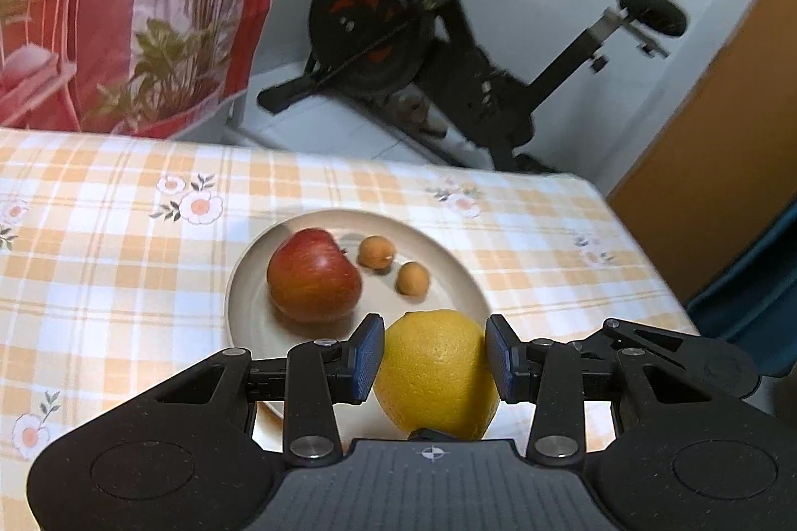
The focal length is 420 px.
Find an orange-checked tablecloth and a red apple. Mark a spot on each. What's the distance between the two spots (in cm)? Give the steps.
Orange-checked tablecloth: pixel (109, 250), depth ≈ 24.4 cm
Red apple: pixel (312, 275), depth ≈ 24.7 cm
Gap in the image plane ≈ 17.0 cm
Depth gap = 24.7 − 24.4 = 0.3 cm
Total distance = √(gap in the image plane² + depth gap²) = √(17.0² + 0.3²) = 17.0 cm
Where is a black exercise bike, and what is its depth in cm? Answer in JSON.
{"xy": [421, 34], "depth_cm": 113.6}
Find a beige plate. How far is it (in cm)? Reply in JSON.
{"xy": [243, 295], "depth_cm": 25.9}
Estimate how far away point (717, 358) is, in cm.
16.1
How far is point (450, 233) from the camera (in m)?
0.410
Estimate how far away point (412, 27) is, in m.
1.131
